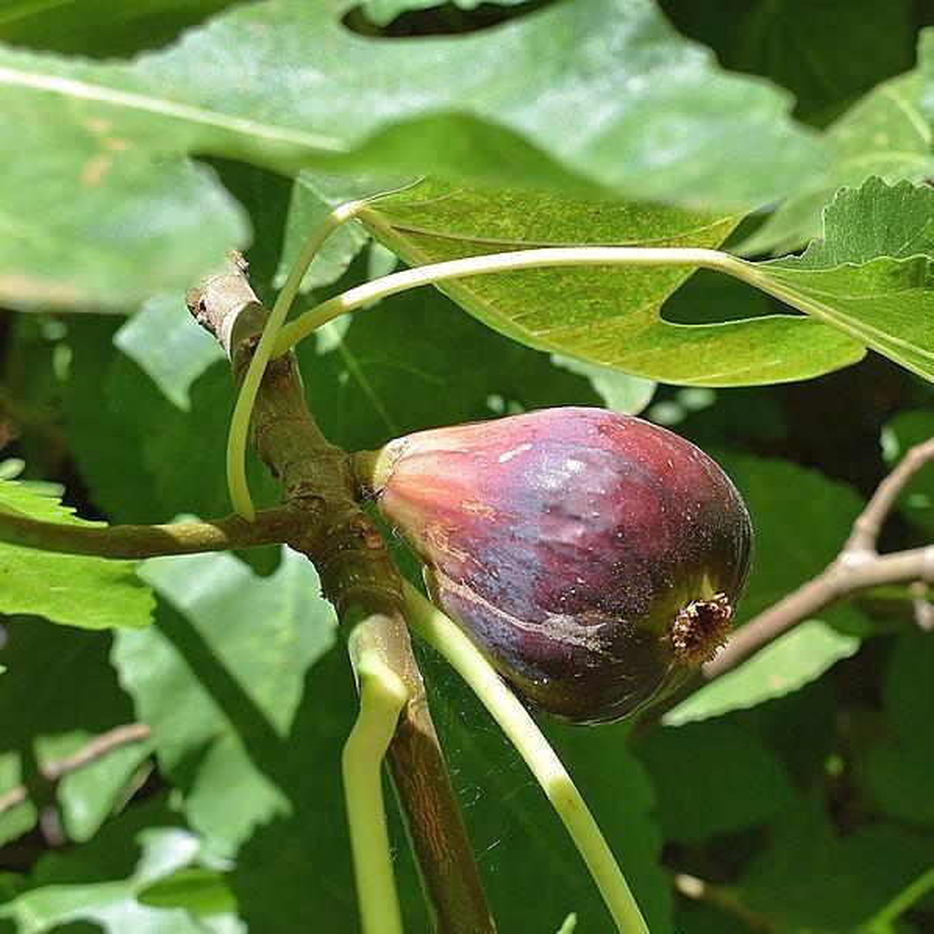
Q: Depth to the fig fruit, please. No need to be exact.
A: about 33 cm
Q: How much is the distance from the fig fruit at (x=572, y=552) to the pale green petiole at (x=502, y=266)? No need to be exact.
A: about 5 cm
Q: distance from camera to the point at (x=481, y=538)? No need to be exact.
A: about 33 cm
